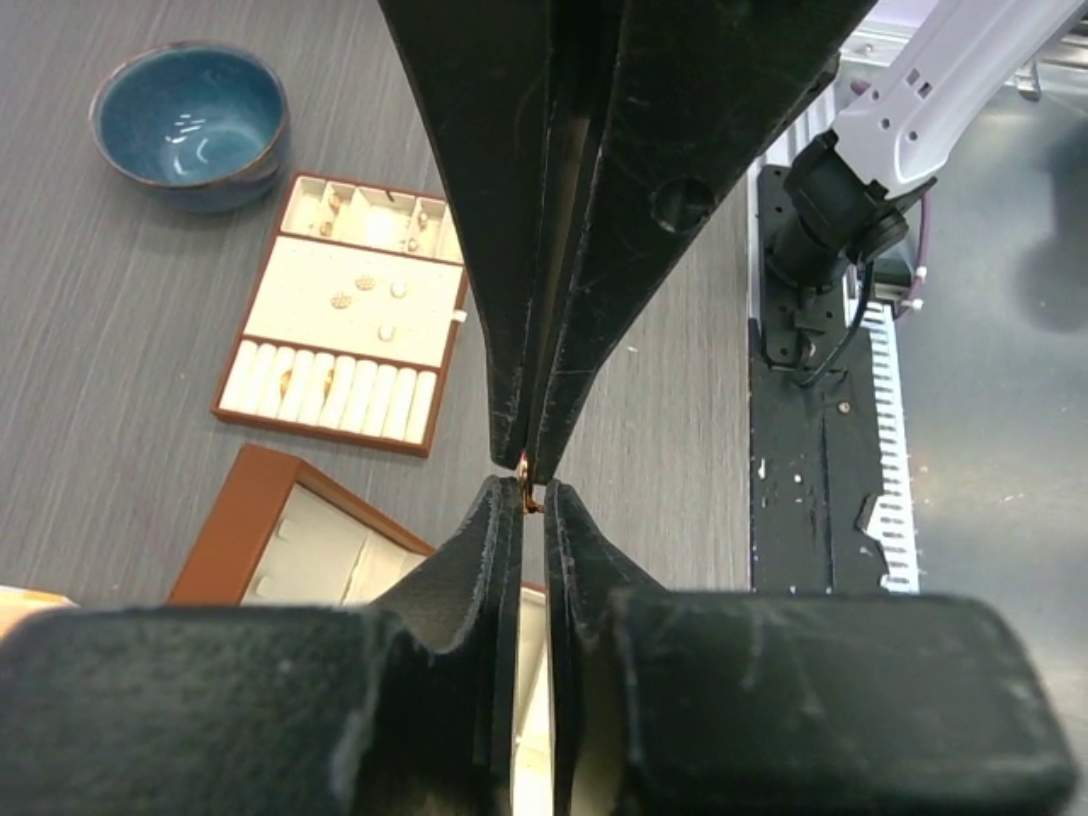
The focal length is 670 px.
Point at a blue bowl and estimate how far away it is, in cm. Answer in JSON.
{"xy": [191, 119], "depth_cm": 54.5}
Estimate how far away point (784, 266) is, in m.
0.554
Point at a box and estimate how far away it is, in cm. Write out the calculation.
Location: (342, 349)
Edge pixels: (253, 289), (452, 341)
Apparent span = √((452 - 253)² + (341 - 289)²) = 206 px
True span ≈ 15.6 cm
Depth = focal length × true span / apparent span = 670 × 15.6 / 206 = 50.7 cm
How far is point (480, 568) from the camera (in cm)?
9.2
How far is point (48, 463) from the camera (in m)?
0.465
